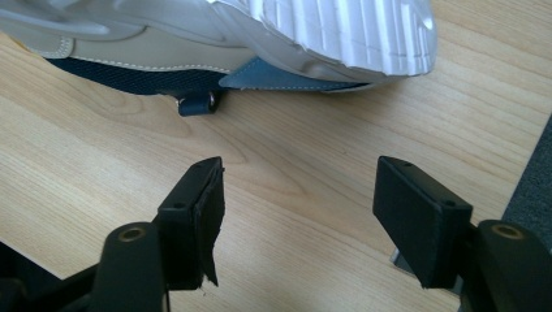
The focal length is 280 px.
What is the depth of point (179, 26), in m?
0.103
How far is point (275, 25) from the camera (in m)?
0.091
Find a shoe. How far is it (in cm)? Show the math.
Location: (186, 48)
Endpoints: (44, 57), (435, 57)
Apparent size = 435 - 44 = 391 px
Physical size ≈ 17.5 cm
Distance = focal length · physical size / apparent size = 280 · 17.5 / 391 = 12.5 cm
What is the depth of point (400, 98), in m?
0.166
